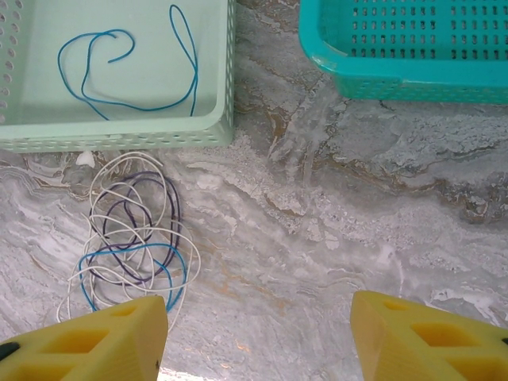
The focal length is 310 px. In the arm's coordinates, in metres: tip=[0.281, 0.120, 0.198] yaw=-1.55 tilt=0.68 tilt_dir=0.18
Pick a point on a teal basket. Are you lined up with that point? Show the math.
Teal basket: at (436, 51)
Where the gripper would land if lowered straight down: (284, 278)
Error right in the image ~ 0.150 m
Error up in the image ~ 0.203 m
Image right, in the arm's axes = (cos(yaw), sin(yaw)) = (cos(-1.55), sin(-1.55)) = (0.021, -1.000)
Image up, in the arm's axes = (-sin(yaw), cos(yaw)) = (1.000, 0.021)
Move = error right * image right + error up * image up = 0.150 * (0.021, -1.000) + 0.203 * (1.000, 0.021) = (0.206, -0.146) m
Target = tip + move = (0.281, 0.120) + (0.206, -0.146) = (0.487, -0.026) m
Length of the move = sqrt(0.206**2 + (-0.146)**2) = 0.252 m
Lined up (within 0.02 m)? 0.252 >= 0.02, so no
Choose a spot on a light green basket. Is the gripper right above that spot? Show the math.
Light green basket: at (76, 130)
Where the gripper would land if lowered straight down: (284, 278)
Error right in the image ~ -0.146 m
Error up in the image ~ 0.111 m
Image right, in the arm's axes = (cos(yaw), sin(yaw)) = (cos(-1.55), sin(-1.55)) = (0.021, -1.000)
Image up, in the arm's axes = (-sin(yaw), cos(yaw)) = (1.000, 0.021)
Move = error right * image right + error up * image up = -0.146 * (0.021, -1.000) + 0.111 * (1.000, 0.021) = (0.108, 0.148) m
Target = tip + move = (0.281, 0.120) + (0.108, 0.148) = (0.389, 0.268) m
Length of the move = sqrt(0.108**2 + 0.148**2) = 0.183 m
Lined up (within 0.02 m)? 0.183 >= 0.02, so no
